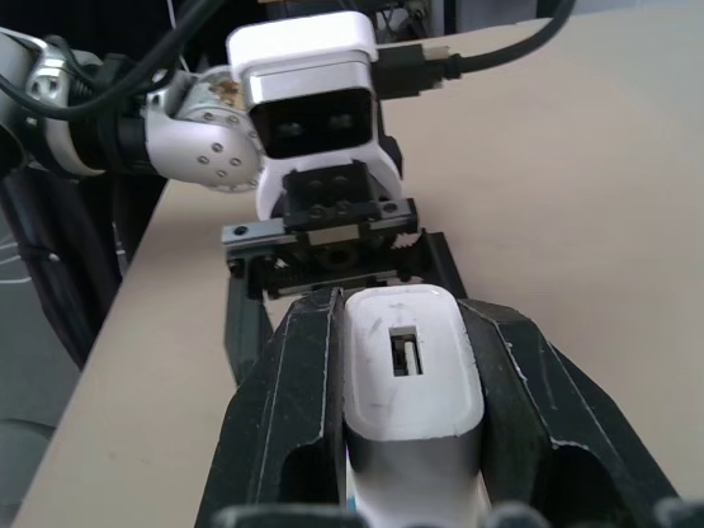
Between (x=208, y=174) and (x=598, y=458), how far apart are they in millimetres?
256

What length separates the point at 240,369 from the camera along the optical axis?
160 millimetres

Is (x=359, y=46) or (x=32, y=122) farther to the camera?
(x=32, y=122)

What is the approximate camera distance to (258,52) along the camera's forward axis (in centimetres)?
14.8

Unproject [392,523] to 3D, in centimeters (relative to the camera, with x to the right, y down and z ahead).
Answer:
(0.7, 4.4, 8.4)

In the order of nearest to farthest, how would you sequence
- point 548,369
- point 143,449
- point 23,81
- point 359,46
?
point 548,369 → point 359,46 → point 143,449 → point 23,81

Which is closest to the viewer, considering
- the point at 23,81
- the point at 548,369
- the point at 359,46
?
the point at 548,369

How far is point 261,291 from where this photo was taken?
0.19 metres

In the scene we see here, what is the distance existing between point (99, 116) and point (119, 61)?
30 mm

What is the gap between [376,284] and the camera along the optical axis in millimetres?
198

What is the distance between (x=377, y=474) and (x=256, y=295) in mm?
114

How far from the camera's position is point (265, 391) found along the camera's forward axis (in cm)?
6.7

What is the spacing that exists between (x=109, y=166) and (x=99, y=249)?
2.811ft

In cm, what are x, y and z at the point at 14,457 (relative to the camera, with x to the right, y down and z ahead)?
(-24.2, 13.9, 36.1)

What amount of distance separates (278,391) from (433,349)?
1.06 inches

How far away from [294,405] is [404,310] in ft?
0.10

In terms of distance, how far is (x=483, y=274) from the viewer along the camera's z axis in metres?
0.25

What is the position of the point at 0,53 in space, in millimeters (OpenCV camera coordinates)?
(-181, -108, 258)

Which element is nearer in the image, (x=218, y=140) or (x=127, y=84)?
(x=127, y=84)

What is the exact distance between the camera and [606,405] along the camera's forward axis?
6.4cm

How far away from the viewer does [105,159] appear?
278 millimetres

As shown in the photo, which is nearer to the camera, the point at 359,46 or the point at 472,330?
the point at 472,330

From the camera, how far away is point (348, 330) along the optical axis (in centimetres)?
8.5
